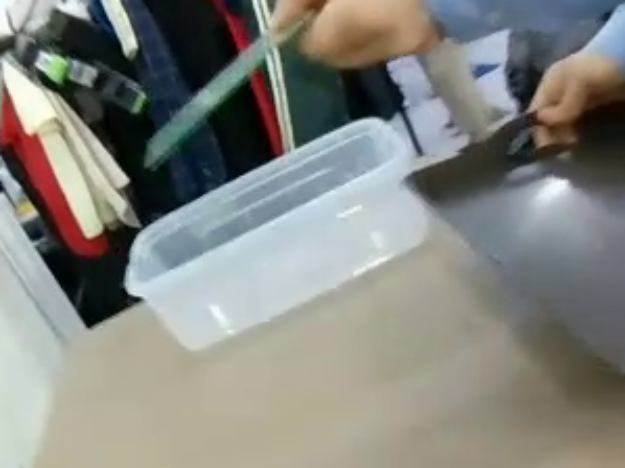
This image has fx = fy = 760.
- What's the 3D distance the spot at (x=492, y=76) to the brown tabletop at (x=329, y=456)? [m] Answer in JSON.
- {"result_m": 3.77}
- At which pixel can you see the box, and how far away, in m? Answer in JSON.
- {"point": [276, 230], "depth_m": 0.73}
